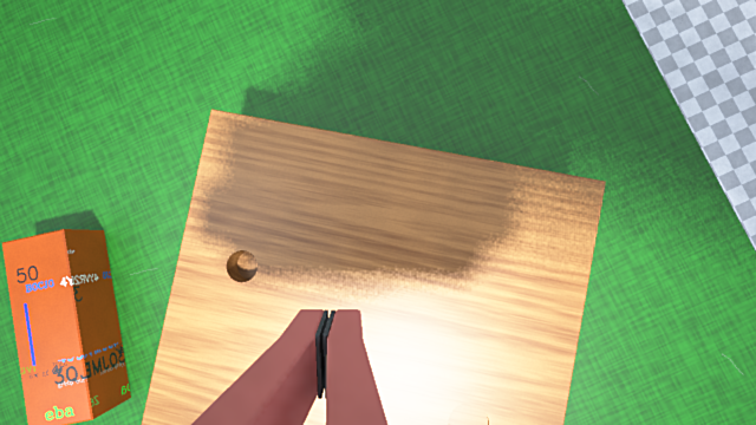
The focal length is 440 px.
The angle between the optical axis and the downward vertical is 5°.
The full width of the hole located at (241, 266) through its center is 1.5 cm.
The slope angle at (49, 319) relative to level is 0°.
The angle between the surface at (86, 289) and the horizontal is 90°.
